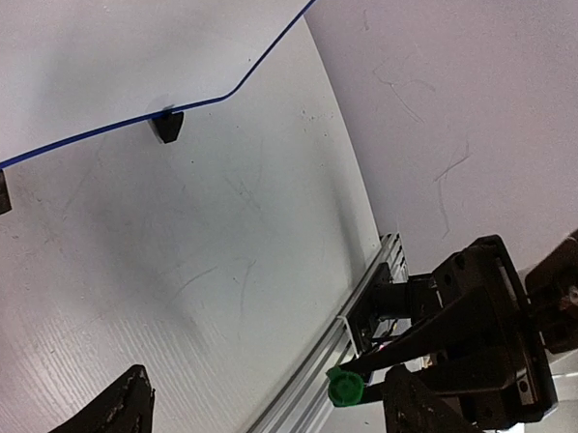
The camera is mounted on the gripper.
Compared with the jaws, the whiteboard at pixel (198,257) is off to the left.
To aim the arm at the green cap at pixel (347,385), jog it 3.1 cm to the right and 2.9 cm down.
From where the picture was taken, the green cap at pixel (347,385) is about 12.2 cm away.
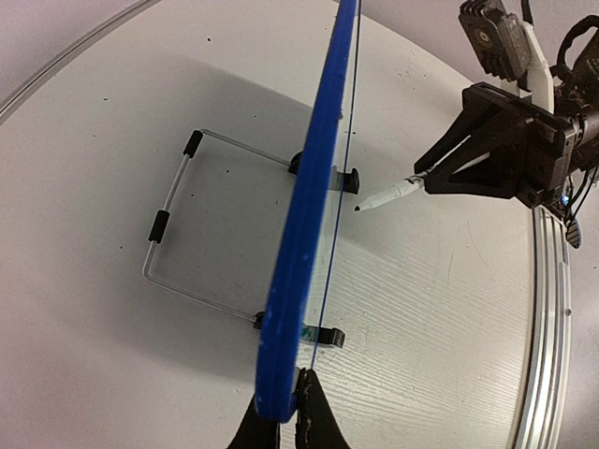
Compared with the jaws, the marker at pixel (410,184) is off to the right.
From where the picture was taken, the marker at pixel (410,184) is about 20.1 cm away.
